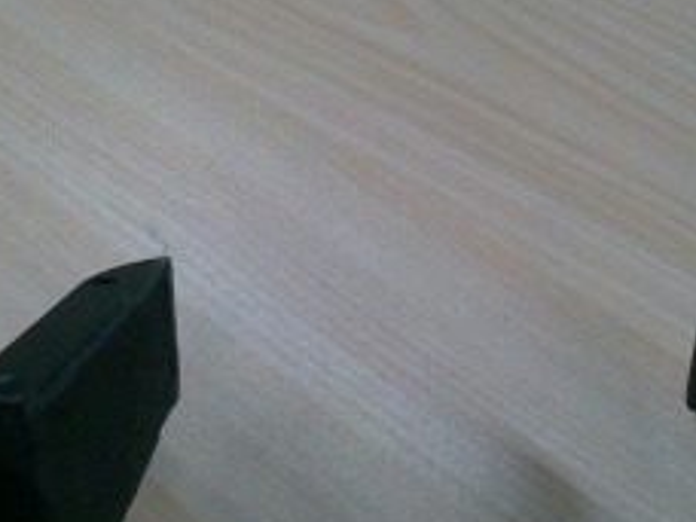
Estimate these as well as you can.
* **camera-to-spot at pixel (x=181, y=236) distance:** 13.7 centimetres
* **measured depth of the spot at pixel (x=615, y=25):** 19.8 centimetres
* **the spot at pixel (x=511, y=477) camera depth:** 11.8 centimetres
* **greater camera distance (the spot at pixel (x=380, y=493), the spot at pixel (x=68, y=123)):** the spot at pixel (x=68, y=123)
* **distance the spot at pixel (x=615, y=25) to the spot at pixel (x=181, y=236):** 14.7 centimetres
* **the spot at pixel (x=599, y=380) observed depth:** 13.1 centimetres
